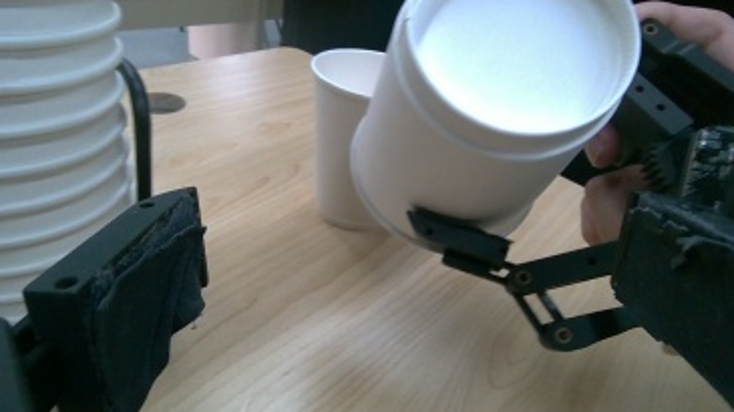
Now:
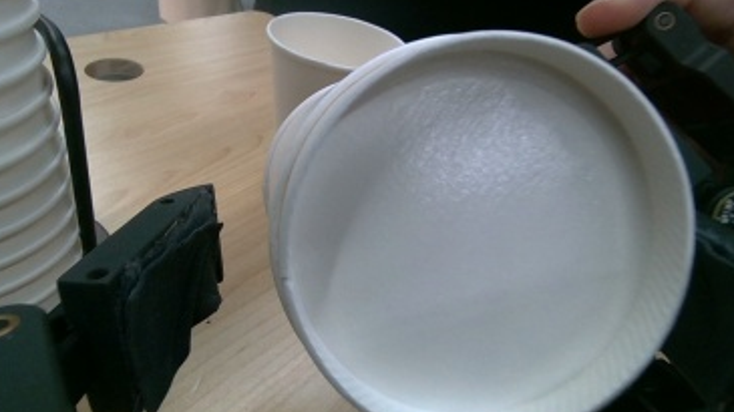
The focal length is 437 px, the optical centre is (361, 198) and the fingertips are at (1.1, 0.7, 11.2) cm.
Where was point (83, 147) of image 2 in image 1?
[149, 176]
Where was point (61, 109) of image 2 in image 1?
[134, 141]
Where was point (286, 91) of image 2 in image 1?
[329, 122]
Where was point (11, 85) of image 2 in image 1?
[96, 119]
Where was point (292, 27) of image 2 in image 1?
[334, 62]
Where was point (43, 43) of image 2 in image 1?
[122, 81]
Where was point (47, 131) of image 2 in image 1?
[118, 162]
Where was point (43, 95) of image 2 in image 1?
[118, 129]
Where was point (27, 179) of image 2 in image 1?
[99, 205]
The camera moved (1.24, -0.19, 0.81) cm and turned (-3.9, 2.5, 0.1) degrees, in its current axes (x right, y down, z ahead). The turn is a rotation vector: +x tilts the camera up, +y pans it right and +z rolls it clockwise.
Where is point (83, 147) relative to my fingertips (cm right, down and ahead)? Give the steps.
Match in image 1: (149, 176)
Lens distortion: small
Corrected for the turn = (149, 176) rotated by (3.9, -2.5, -0.1) degrees = (124, 146)
Parallax in x = 124 - 83 = 41 px
Pixels from centre = 124 - 361 = -237 px
Depth = (focal length · move right - pixels from centre · move ahead) / parallax = (437 · 1.24 - (-237) · 0.81) / 41 = (541.88 - (-191.97)) / 41 = 733.85 / 41 = 17.9 cm
Right of the camera = (x - centre x) · depth / focal length = (83 - 361) · 17.9 / 437 = -11.4 cm
Down from the camera = (y - centre y) · depth / focal length = (147 - 198) · 17.9 / 437 = -2.1 cm
From the fingertips = (right, down, depth) - fingertips = (-11.4, -2.1, 17.9) - (1.1, 0.7, 11.2) = (-12.5, -2.8, 6.7) cm
If I closed now, would that point be between the fingertips? no
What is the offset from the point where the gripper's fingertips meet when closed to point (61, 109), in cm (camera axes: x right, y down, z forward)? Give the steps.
Match in image 1: (134, 141)
Lens distortion: small
Corrected for the turn = (134, 141) rotated by (3.9, -2.5, -0.1) degrees = (106, 109)
Parallax in x = 106 - 61 = 45 px
Pixels from centre = 106 - 361 = -255 px
Depth = (focal length · move right - pixels from centre · move ahead) / parallax = (437 · 1.24 - (-255) · 0.81) / 45 = (541.88 - (-206.55)) / 45 = 748.43 / 45 = 16.6 cm
Right of the camera = (x - centre x) · depth / focal length = (61 - 361) · 16.6 / 437 = -11.4 cm
Down from the camera = (y - centre y) · depth / focal length = (109 - 198) · 16.6 / 437 = -3.4 cm
From the fingertips = (right, down, depth) - fingertips = (-11.4, -3.4, 16.6) - (1.1, 0.7, 11.2) = (-12.5, -4.1, 5.4) cm
If I closed now, would that point be between the fingertips? no
